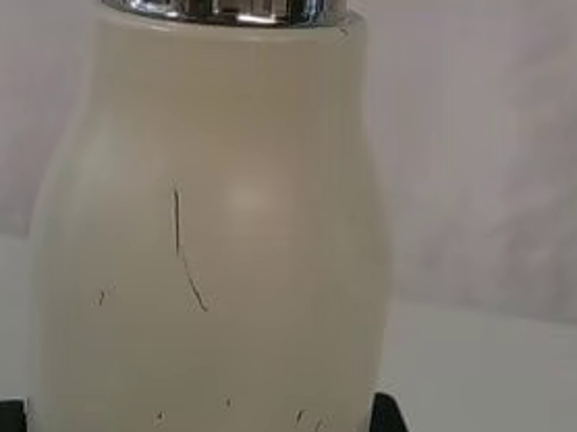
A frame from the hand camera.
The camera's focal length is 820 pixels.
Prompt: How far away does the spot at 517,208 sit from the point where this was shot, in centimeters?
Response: 55.3 centimeters.

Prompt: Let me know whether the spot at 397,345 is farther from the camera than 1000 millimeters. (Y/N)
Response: N.

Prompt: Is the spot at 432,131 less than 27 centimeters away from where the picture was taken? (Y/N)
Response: N.

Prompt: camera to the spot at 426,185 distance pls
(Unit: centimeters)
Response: 55.2 centimeters.

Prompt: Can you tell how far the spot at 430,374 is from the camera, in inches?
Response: 17.2 inches.

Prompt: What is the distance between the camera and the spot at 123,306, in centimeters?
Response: 13.0 centimeters.

